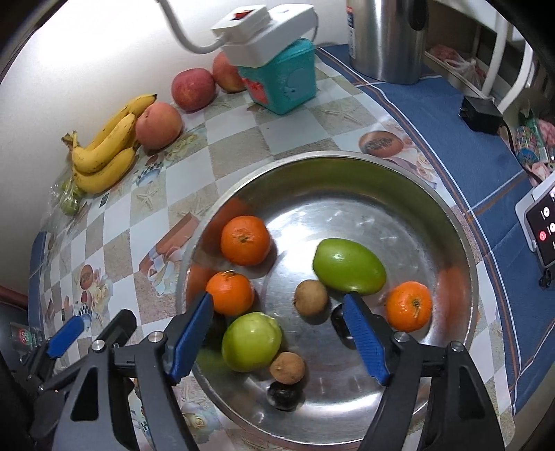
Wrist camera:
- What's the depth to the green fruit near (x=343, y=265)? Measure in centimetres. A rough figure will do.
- Maybe 13 cm.
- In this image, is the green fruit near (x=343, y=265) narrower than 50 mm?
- yes
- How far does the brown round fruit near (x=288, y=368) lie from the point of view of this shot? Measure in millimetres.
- I'd estimate 128 mm.
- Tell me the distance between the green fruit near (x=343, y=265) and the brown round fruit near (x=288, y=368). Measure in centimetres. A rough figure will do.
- Just about 8 cm.
